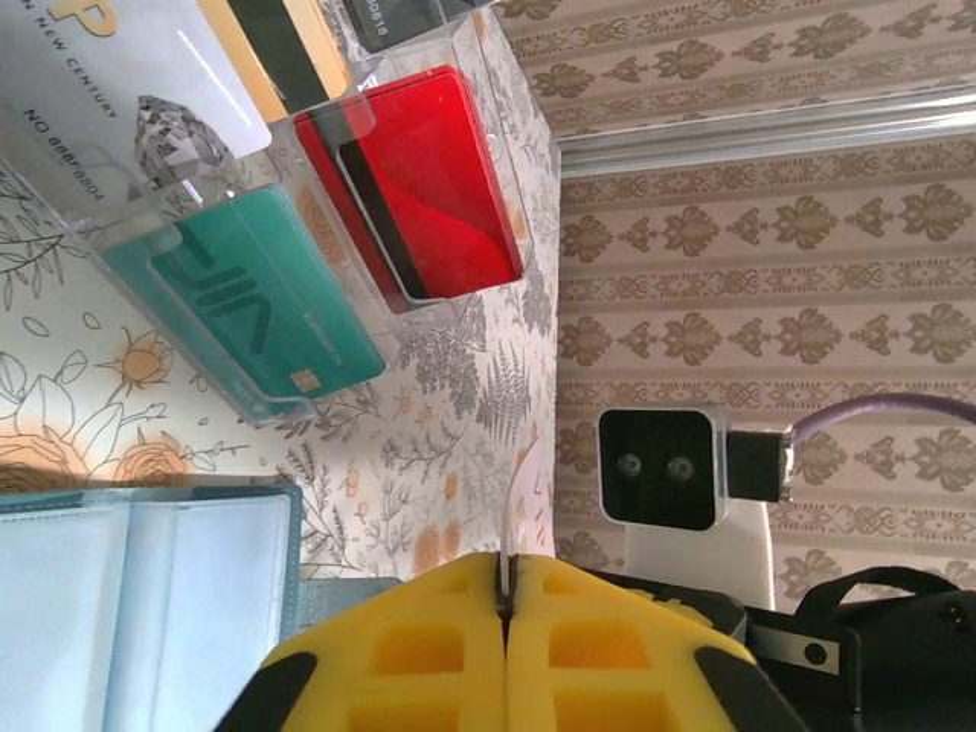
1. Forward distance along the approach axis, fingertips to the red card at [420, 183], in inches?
5.6
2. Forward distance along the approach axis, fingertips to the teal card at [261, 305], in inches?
4.6
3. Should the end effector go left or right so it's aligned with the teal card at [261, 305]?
left
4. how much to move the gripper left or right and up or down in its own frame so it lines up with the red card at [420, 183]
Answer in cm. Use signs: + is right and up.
[-2.7, 3.9]
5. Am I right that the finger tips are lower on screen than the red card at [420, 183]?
yes
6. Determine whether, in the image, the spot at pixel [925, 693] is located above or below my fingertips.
below
